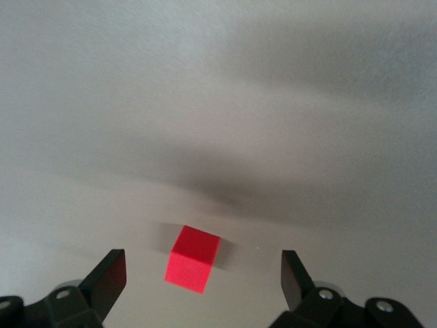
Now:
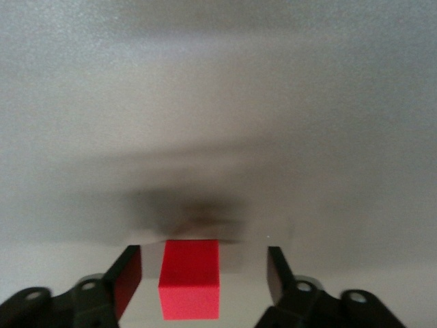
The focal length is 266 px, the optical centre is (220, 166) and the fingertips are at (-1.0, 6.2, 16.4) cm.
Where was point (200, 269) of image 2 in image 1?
[201, 250]
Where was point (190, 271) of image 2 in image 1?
[194, 249]
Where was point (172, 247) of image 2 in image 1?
[187, 230]
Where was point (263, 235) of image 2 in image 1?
[254, 245]
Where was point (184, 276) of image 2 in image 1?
[189, 250]
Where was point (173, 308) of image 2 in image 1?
[174, 273]
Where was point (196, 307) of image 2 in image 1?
[190, 278]
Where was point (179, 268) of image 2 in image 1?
[188, 245]
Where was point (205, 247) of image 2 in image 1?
[210, 239]
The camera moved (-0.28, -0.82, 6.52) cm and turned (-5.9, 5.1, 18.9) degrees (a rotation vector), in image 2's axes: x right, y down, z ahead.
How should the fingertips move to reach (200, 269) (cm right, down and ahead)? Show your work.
Match in image 1: (201, 250)
Lens distortion: small
Corrected for the turn = (201, 250) rotated by (5.9, -5.1, -18.9) degrees = (202, 227)
Disparity in y = 227 − 269 = -42 px
Pixels from centre = 227 − 166 = 61 px
Depth = (focal length × move down − pixels from centre × move ahead) ÷ disparity = (266 × (-0.82) − 61 × 6.52) ÷ (-42) = (-218.12 − 397.72) ÷ (-42) = -615.84 ÷ (-42) = 14.7 cm
Right of the camera = (x − centre x) × depth ÷ focal length = (200 − 220) × 14.7 ÷ 266 = -1.1 cm
Down from the camera = (y − centre y) × depth ÷ focal length = (269 − 166) × 14.7 ÷ 266 = 5.7 cm
From the fingertips = (right, down, depth) − fingertips = (-1.1, 5.7, 14.7) − (-1.0, 6.2, 16.4) = (-0.1, -0.5, -1.7) cm
Between the fingers? yes
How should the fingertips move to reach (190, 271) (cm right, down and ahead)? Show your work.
Match in image 1: (194, 249)
Lens distortion: small
Corrected for the turn = (194, 249) rotated by (5.9, -5.1, -18.9) degrees = (195, 228)
Disparity in y = 228 − 271 = -43 px
Pixels from centre = 228 − 166 = 62 px
Depth = (focal length × move down − pixels from centre × move ahead) ÷ disparity = (266 × (-0.82) − 62 × 6.52) ÷ (-43) = (-218.12 − 404.24) ÷ (-43) = -622.36 ÷ (-43) = 14.5 cm
Right of the camera = (x − centre x) × depth ÷ focal length = (190 − 220) × 14.5 ÷ 266 = -1.6 cm
Down from the camera = (y − centre y) × depth ÷ focal length = (271 − 166) × 14.5 ÷ 266 = 5.7 cm
From the fingertips = (right, down, depth) − fingertips = (-1.6, 5.7, 14.5) − (-1.0, 6.2, 16.4) = (-0.6, -0.5, -1.9) cm
Between the fingers? yes
